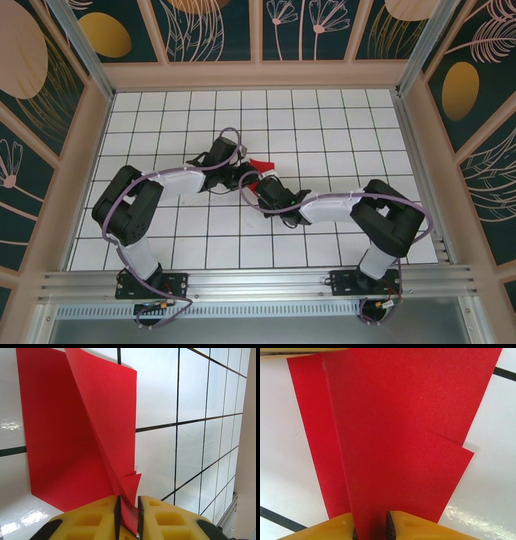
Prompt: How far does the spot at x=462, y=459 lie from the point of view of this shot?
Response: 10.6 cm

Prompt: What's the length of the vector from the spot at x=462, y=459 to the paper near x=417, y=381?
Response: 4.0 cm

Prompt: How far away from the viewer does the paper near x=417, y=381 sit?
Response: 10.6 cm

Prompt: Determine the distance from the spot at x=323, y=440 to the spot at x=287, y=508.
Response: 3.4 cm

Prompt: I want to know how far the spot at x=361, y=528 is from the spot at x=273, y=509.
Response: 4.1 cm

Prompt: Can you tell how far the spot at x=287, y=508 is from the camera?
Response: 10.3 cm

